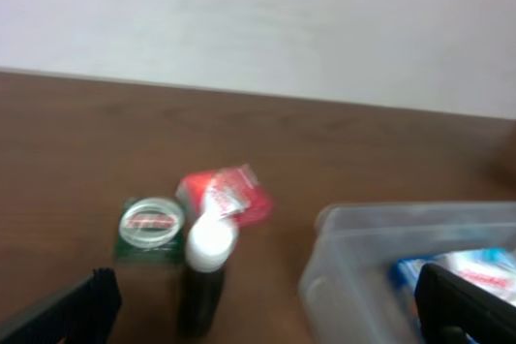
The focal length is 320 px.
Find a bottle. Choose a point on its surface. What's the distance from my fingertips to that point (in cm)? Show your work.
Where the fingertips would meet: at (256, 282), depth ≈ 9.5 cm
Bottle: at (211, 240), depth ≈ 20.6 cm
Ahead = object depth - fingertip depth = 20.6 - 9.5 = 11.1 cm
Right of the fingertips ≈ -3.1 cm
Down from the fingertips ≈ 1.2 cm
Straight-line distance = sqrt(ahead^2 + right^2 + down^2) = sqrt(11.1^2 + (-3.1)^2 + 1.2^2) = 11.6 cm
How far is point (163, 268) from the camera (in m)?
0.302
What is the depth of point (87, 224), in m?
0.320
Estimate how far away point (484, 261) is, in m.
0.367
